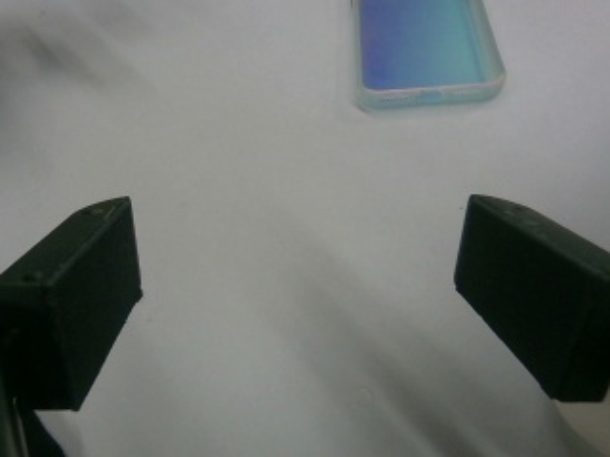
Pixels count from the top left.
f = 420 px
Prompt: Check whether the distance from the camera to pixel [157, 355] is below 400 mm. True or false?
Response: true

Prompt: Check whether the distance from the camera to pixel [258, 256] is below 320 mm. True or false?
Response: true

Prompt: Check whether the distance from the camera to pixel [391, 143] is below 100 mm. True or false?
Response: false

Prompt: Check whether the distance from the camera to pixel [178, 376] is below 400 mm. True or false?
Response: true

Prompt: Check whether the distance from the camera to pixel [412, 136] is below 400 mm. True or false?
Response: true

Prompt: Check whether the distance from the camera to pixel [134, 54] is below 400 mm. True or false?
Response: true

